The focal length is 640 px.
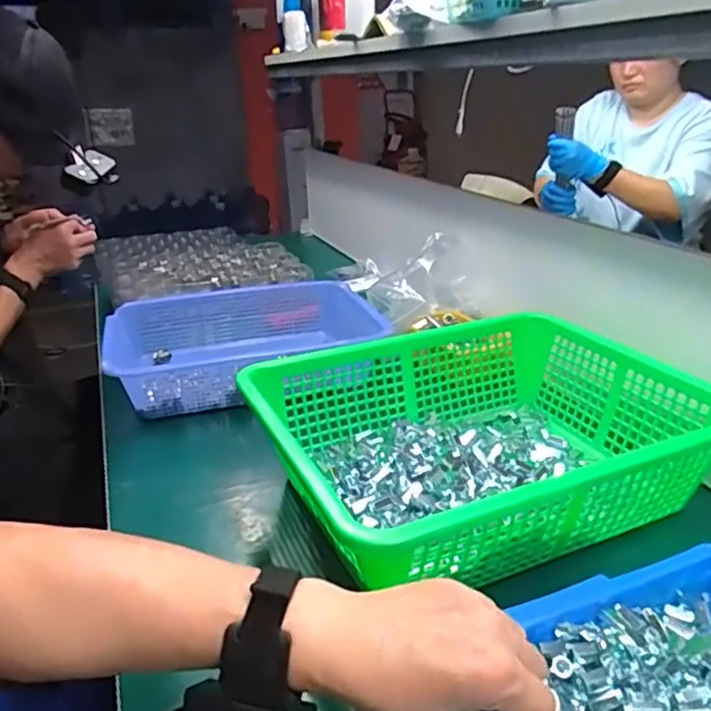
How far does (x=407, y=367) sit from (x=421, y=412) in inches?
2.22

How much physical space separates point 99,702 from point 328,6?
4.793 ft

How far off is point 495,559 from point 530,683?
0.142 metres

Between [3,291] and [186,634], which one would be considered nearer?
[186,634]

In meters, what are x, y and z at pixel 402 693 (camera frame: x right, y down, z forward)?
(0.024, 0.173, 0.337)

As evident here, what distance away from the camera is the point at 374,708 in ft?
1.108

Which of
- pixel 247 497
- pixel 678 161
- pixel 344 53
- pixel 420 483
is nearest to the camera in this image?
pixel 420 483

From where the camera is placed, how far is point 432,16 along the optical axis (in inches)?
32.05

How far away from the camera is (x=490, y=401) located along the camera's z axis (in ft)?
2.541

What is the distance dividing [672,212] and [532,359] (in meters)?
0.872

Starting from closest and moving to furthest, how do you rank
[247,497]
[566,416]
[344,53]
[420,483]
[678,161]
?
[420,483], [247,497], [566,416], [344,53], [678,161]

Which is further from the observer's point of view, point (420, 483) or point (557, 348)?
point (557, 348)

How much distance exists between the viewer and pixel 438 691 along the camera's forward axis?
338 millimetres

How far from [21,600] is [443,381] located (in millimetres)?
507

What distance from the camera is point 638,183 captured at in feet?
4.578

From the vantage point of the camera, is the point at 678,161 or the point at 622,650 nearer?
the point at 622,650

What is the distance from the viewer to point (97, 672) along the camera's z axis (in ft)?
1.142

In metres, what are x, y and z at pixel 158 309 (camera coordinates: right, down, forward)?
(-0.297, -0.070, 0.947)

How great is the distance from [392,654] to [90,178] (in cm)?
82.0

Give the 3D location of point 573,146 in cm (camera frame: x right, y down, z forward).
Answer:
(47.4, -45.5, 137.8)

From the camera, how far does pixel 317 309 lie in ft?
3.391

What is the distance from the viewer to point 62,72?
34.44 inches

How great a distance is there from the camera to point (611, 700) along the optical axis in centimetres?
40.0
